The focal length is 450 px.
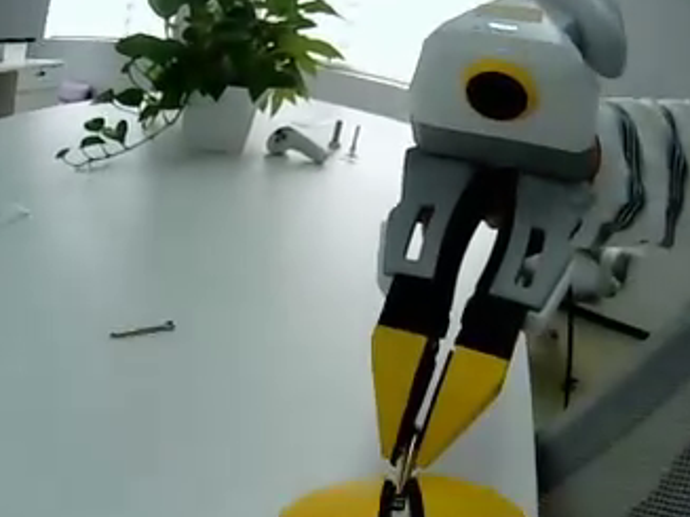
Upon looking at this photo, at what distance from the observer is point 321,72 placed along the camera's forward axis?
2299mm

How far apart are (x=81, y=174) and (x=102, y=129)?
7.7cm

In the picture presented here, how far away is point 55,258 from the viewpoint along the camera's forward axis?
0.37 metres

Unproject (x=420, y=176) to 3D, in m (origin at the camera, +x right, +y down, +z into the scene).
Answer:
(0.032, -0.036, 0.189)

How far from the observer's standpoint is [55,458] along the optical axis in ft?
0.63

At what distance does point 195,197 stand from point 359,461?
0.44 metres

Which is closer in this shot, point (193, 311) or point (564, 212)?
point (564, 212)

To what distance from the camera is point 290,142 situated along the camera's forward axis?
0.85 metres

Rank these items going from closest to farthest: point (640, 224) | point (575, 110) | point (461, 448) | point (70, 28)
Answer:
point (575, 110) < point (640, 224) < point (461, 448) < point (70, 28)

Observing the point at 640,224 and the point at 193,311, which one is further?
the point at 193,311

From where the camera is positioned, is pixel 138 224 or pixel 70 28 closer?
pixel 138 224

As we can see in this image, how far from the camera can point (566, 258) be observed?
0.15 meters

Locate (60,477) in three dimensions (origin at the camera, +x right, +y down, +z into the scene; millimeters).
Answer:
(-158, 113, 183)

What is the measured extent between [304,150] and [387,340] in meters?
0.74

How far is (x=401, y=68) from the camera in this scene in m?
2.22

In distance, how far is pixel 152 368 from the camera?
279 mm

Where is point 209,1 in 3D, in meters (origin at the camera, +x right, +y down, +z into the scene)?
(-0.250, -0.457, 0.676)

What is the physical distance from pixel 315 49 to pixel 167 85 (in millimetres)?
252

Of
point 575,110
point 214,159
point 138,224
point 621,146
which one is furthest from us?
point 214,159

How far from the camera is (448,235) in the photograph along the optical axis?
0.18 m

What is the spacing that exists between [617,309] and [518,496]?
2166 mm

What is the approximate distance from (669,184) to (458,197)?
158mm

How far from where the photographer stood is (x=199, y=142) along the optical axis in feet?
2.51
